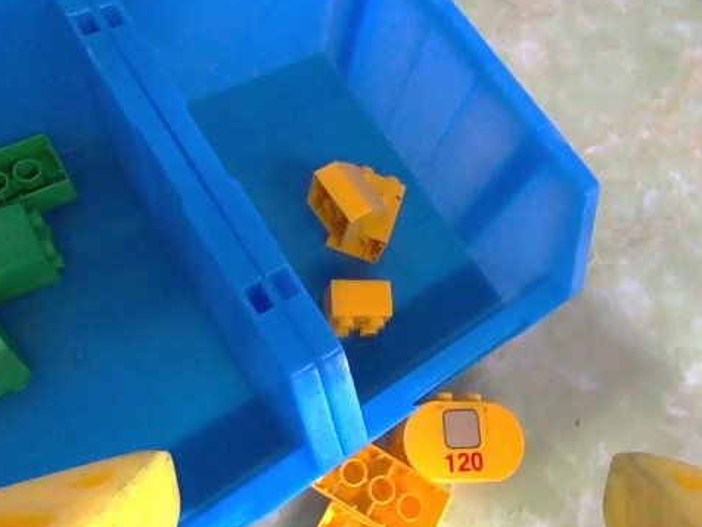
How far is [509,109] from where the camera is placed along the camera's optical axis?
0.884 ft

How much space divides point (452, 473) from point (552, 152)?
0.159 metres

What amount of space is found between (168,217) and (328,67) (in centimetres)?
17.6

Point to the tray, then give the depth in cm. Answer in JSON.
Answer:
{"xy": [311, 405], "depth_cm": 21.5}

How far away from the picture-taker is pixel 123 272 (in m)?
0.314

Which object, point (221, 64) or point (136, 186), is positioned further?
point (221, 64)

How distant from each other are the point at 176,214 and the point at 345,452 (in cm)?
12.3

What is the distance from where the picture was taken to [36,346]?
0.294 metres

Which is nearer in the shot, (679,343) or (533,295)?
(533,295)

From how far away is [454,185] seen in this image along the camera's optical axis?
1.101ft

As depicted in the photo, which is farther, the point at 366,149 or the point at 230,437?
the point at 366,149

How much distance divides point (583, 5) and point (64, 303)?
43.8 centimetres

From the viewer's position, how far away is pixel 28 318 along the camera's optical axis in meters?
0.298

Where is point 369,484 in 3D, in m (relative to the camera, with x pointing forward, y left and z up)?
(0.281, -0.009, -0.108)

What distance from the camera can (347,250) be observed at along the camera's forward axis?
0.336 m

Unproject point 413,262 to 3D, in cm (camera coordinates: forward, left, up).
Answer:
(34.8, -3.8, 0.1)

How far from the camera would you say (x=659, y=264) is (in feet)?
1.257

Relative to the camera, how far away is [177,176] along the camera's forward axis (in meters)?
0.221
